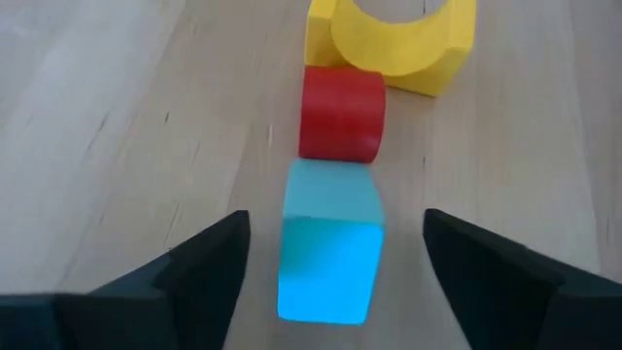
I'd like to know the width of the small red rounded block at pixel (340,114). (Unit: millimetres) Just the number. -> 28
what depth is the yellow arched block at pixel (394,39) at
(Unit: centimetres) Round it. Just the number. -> 13
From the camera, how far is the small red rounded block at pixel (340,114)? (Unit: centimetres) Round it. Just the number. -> 11
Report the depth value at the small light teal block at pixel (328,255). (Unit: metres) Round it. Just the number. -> 0.08
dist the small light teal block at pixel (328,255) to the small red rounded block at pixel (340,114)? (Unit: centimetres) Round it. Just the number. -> 5
